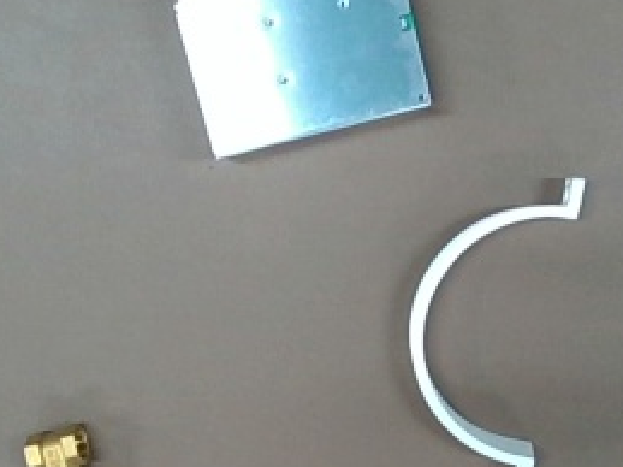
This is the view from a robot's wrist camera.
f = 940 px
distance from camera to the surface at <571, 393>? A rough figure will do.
23 in.
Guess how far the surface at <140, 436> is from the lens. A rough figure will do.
24 in.
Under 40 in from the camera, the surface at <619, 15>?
Yes.
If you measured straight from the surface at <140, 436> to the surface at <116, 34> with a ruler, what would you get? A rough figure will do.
10 in.
